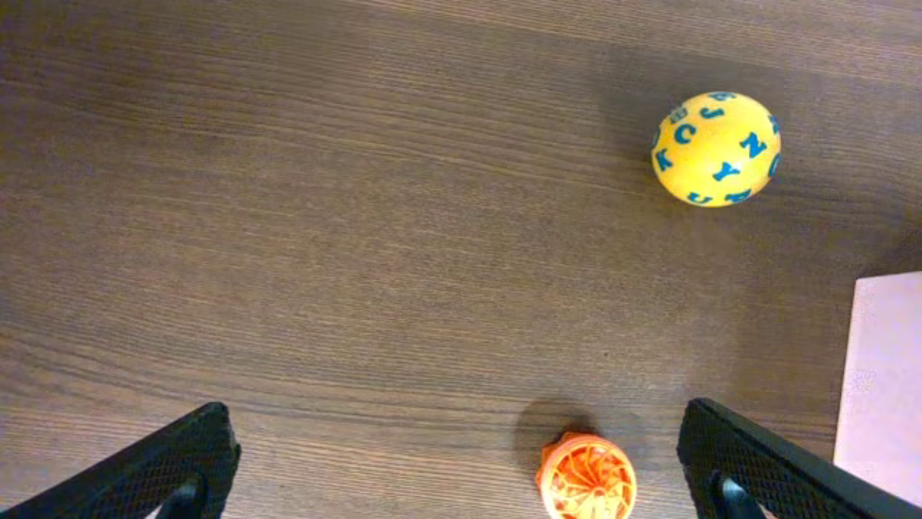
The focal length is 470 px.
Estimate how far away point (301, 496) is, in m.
0.266
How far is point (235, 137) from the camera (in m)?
0.295
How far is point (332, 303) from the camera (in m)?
0.283
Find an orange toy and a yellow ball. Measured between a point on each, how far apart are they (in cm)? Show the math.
Orange toy: pixel (587, 480), depth ≈ 24.8 cm
Yellow ball: pixel (715, 153), depth ≈ 24.7 cm
Difference across the image ≈ 18.7 cm
Depth difference = 24.8 − 24.7 = 0.1 cm
Distance = √(difference across the image² + depth difference²) = √(18.7² + 0.1²) = 18.7 cm
